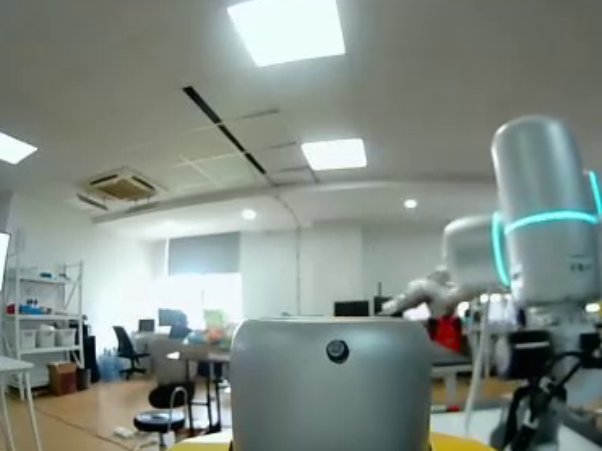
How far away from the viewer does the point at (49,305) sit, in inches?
About 147.2 in.

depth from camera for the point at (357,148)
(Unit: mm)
About 3394 mm.

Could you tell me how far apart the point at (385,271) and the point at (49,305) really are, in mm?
About 4869 mm.

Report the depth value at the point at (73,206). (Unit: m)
About 4.371 m.

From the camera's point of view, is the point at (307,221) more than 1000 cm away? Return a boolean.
False

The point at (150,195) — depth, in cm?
About 436.7 cm.

